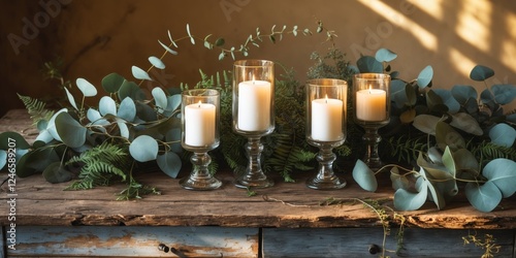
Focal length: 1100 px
Input: distance from camera to the white pillar candle at 254,105 in feet? Format: JSON
Output: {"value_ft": 7.4}
Input: Give me the range from the camera to the glass hurricane candle holder at 253,115. In feet, please. Format: JSON
Output: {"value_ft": 7.4}
Input: Any idea how wide the fern frond at 100,165 is in feet? Format: JSON
Output: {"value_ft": 0.3}
Input: Quick check: width of the glass hurricane candle holder at 253,115 in feet? Format: JSON
Output: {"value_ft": 0.3}
Input: How much length does the ornate pedestal stem at 254,167 have in feet? Format: JSON
Output: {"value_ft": 0.3}
Input: What would a ruler say the white pillar candle at 254,105 is, lengthwise in feet? Format: JSON
Output: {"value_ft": 0.3}
Input: Would the white pillar candle at 254,105 make it through a 0.1 feet-wide passage? Format: JSON
Output: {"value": false}
